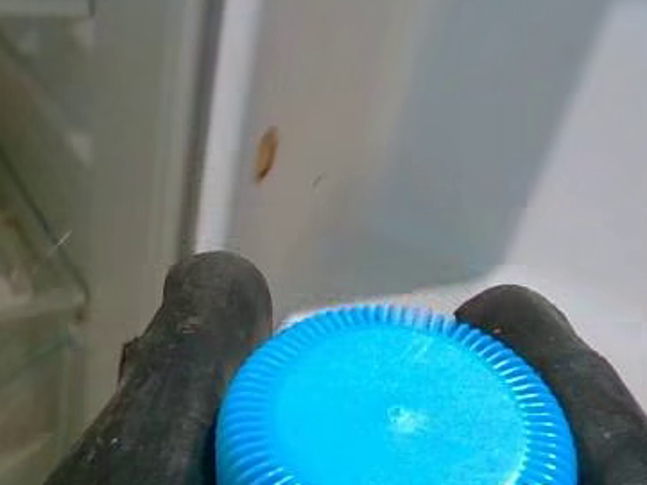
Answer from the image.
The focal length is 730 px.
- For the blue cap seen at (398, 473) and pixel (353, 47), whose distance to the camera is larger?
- pixel (353, 47)
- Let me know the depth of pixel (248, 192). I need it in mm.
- 203 mm
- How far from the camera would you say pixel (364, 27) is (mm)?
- 215 mm
